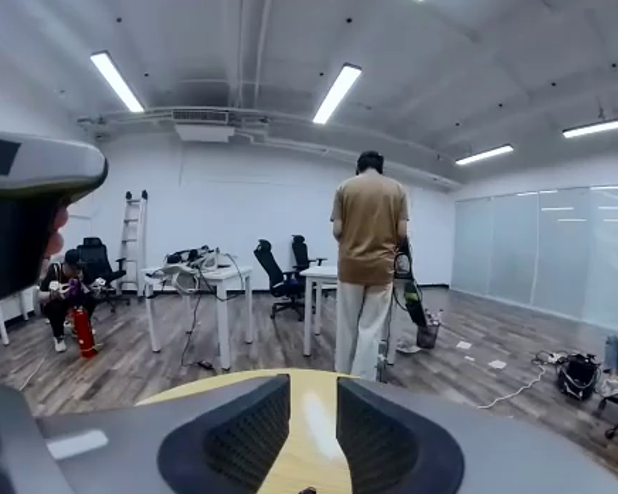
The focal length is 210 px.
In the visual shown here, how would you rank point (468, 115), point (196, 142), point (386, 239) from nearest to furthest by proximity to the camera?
1. point (386, 239)
2. point (468, 115)
3. point (196, 142)

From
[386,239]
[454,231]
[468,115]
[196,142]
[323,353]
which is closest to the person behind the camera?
[386,239]

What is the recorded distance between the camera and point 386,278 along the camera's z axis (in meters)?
1.156

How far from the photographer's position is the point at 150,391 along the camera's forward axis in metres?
0.996

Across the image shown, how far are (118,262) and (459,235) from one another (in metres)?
6.392

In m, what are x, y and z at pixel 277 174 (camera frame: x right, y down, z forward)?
(-0.530, -1.211, 3.539)

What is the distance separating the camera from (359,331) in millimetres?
1206

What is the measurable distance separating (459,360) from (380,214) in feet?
4.752

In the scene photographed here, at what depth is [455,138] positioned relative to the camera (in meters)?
3.215

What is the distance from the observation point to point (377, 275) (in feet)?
3.770

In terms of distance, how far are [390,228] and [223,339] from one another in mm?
1290

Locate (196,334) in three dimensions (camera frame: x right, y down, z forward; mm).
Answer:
(-1123, 839, 1869)

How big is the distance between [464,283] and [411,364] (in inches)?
132.93

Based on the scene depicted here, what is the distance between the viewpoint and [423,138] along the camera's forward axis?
3453mm

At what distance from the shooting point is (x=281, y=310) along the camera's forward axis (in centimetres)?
259.3

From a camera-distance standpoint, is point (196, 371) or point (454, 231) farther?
point (454, 231)

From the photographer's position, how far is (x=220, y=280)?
4.325 ft

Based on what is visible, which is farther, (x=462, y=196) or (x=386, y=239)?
(x=462, y=196)

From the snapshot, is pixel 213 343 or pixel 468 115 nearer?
pixel 213 343

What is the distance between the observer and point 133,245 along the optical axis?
3.028 meters

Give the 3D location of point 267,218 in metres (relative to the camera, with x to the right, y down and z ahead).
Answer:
(-0.685, -0.472, 3.518)

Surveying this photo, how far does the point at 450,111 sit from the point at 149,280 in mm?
4093

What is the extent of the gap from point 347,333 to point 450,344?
1275 millimetres
